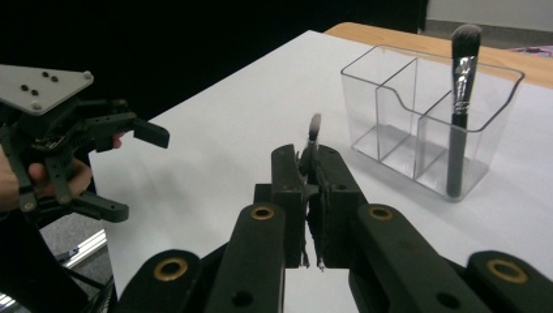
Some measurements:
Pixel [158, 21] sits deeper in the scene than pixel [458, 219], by 66.4 cm.
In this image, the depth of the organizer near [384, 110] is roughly 25.0 cm.
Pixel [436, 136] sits 22.2 cm from the camera.
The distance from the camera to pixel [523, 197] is 24.1 cm.
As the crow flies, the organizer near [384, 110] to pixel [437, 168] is 6.8 cm.
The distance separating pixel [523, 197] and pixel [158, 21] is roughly 100.6 cm.
